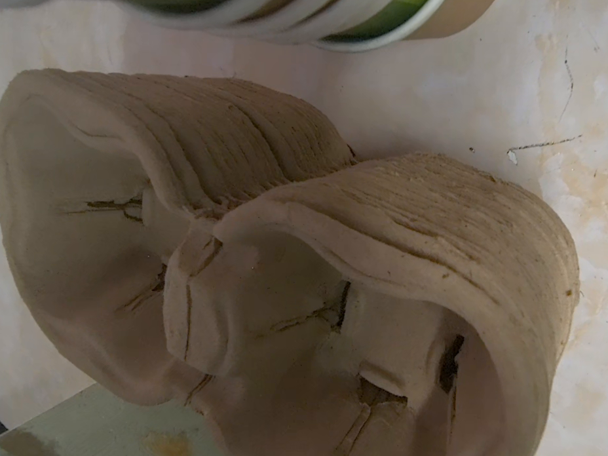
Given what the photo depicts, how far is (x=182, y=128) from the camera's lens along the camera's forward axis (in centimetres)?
15.9

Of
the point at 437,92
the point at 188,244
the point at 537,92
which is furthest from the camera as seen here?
the point at 437,92

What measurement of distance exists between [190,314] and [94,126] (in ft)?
0.209

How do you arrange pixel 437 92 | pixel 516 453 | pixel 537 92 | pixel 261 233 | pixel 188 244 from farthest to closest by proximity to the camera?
1. pixel 437 92
2. pixel 537 92
3. pixel 188 244
4. pixel 261 233
5. pixel 516 453

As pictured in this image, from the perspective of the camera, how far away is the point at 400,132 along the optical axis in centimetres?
23.5

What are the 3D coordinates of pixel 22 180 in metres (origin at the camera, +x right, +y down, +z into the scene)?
(-0.102, -0.016, 0.201)

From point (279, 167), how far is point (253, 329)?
0.059 m

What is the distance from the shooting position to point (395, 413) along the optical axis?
0.519ft

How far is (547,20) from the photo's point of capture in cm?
18.0

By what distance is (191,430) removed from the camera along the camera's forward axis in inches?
9.27

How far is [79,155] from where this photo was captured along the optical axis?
19.9 cm

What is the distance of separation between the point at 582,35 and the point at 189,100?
0.163m

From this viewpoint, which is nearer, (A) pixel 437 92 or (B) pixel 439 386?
(B) pixel 439 386

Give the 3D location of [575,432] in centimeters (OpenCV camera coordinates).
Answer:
(14.8, 10.5, 20.9)

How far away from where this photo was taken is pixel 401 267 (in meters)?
0.102

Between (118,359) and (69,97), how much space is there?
89 millimetres

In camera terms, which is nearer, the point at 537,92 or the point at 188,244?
the point at 188,244

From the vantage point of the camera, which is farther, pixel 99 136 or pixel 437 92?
pixel 437 92

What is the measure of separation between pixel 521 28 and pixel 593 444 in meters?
0.206

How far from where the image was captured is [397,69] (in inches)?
8.98

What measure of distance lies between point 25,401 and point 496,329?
2.093 feet

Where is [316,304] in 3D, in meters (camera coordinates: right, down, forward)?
(0.006, 0.026, 0.162)

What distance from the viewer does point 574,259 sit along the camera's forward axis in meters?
0.180
